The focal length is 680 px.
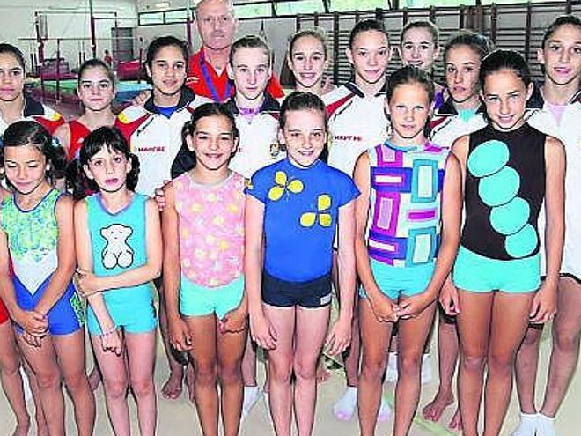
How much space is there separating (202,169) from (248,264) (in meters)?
0.38

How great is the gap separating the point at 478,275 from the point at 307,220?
654mm

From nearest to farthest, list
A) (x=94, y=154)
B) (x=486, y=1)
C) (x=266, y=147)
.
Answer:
1. (x=94, y=154)
2. (x=266, y=147)
3. (x=486, y=1)

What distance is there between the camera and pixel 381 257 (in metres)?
2.47

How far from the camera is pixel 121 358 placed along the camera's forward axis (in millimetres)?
2503

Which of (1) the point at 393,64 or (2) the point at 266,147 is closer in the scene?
(2) the point at 266,147

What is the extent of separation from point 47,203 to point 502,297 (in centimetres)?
167

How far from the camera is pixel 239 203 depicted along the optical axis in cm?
245

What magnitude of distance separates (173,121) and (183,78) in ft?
0.64

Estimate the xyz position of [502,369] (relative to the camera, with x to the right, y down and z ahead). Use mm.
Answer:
(799, 571, 2549)

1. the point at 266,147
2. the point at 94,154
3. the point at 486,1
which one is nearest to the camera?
the point at 94,154

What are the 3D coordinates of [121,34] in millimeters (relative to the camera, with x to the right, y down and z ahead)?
(-6035, -6556, 24282)

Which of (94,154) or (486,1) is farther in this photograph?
(486,1)

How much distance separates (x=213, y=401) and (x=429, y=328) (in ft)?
2.85

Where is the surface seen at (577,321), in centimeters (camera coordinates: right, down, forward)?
(114, 41, 269)

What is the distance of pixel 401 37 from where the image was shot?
3.09 metres

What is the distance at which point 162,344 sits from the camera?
3.83m

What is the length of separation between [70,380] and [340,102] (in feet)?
5.16

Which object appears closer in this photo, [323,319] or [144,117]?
[323,319]

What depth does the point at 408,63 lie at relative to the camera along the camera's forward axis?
3023mm

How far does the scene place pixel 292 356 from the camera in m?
2.55

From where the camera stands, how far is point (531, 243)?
243 centimetres

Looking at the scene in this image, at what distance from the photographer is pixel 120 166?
2378mm
